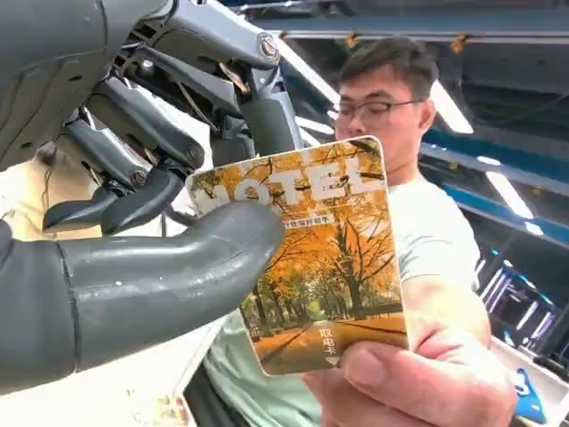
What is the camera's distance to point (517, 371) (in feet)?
7.21

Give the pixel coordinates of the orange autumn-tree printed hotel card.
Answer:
[309,258]

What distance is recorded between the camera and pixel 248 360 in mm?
711

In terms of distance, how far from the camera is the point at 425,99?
2.159ft

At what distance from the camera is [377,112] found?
2.145ft

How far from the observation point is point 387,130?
2.176 ft

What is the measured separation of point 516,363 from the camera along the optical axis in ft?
7.36

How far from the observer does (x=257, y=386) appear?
694 mm
